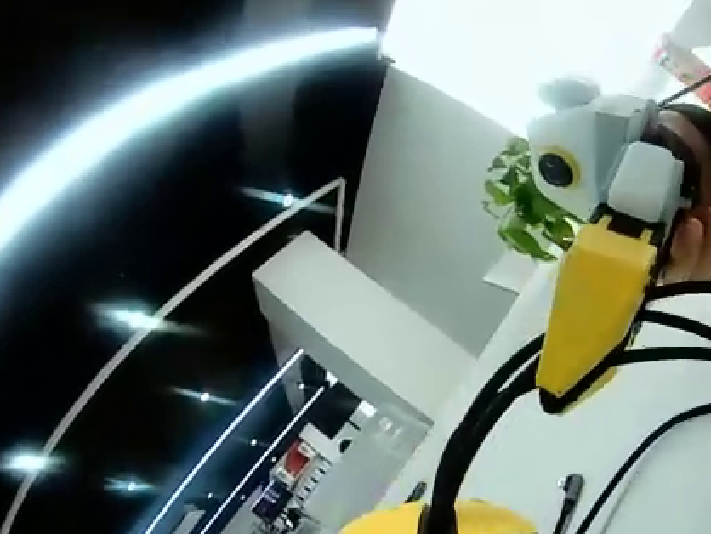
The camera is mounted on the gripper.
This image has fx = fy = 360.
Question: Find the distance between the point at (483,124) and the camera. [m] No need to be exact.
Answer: I'd say 2.42 metres.

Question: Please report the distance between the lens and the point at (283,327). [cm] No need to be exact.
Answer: The point at (283,327) sits about 346 centimetres away.

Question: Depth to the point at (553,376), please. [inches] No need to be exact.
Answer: It's roughly 3 inches from the lens.

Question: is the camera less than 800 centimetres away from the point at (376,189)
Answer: yes

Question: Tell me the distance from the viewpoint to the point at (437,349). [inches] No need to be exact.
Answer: It's about 112 inches away.

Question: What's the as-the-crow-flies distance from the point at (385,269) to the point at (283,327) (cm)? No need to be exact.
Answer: ~143 centimetres

